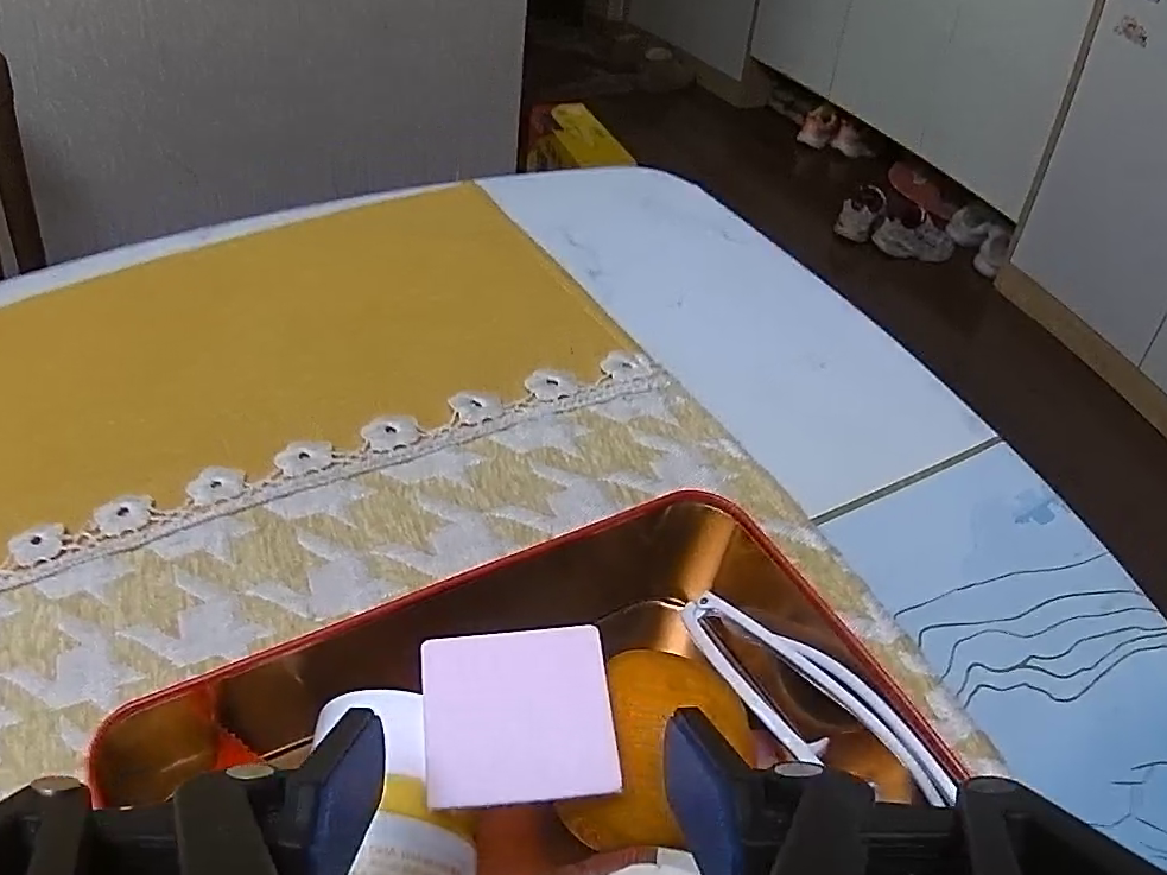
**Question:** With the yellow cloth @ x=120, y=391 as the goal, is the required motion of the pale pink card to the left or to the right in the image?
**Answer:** left

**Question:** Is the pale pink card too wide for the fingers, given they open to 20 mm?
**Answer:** yes

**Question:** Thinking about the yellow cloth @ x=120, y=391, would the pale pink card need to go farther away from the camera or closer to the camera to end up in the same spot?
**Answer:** farther

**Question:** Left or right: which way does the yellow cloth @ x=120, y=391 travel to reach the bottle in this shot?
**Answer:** right

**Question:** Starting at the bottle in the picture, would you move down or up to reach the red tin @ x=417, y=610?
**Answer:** up

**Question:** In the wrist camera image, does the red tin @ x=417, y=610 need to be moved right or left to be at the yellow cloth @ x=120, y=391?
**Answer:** left

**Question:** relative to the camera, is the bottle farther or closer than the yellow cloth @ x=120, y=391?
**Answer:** closer

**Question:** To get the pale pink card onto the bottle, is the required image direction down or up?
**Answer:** down

